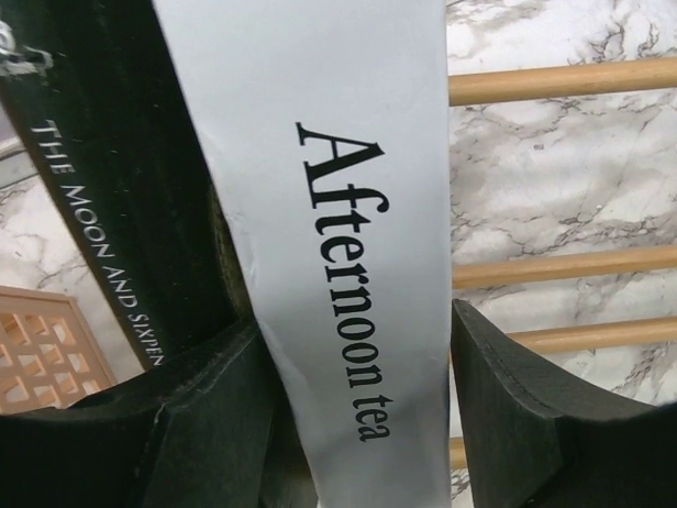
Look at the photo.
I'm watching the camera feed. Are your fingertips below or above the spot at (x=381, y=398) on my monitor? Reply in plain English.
In the shot, the fingertips are above the spot at (x=381, y=398).
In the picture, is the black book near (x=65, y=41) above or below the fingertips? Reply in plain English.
The black book near (x=65, y=41) appears above the fingertips in the picture.
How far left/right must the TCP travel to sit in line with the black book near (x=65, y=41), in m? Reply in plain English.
The left/right gap between the gripper fingers and the black book near (x=65, y=41) measures 0.04 m to the left.
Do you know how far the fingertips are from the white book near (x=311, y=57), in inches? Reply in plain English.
Measured from the fingertips, the white book near (x=311, y=57) is 4 in away.
